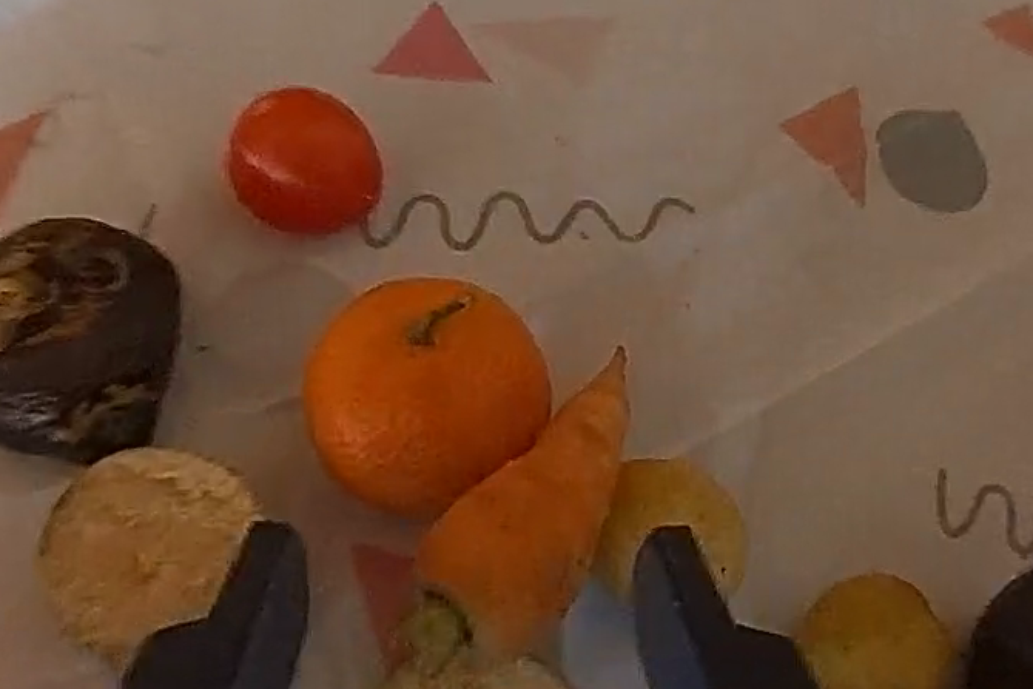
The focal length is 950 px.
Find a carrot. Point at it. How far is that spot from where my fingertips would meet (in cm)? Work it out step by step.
Where the fingertips would meet: pixel (463, 545), depth ≈ 13.1 cm
Carrot: pixel (503, 563), depth ≈ 12.2 cm
Forward = object depth − fingertip depth = 12.2 − 13.1 = -0.9 cm
Right of the fingertips ≈ 0.5 cm
Down from the fingertips ≈ 0.0 cm
Total distance = √(forward² + right² + down²) = √((-0.9)² + 0.5² + 0.0²) = 1.0 cm
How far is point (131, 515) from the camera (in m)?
0.133
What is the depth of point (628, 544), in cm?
14.0
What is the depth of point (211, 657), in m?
0.088
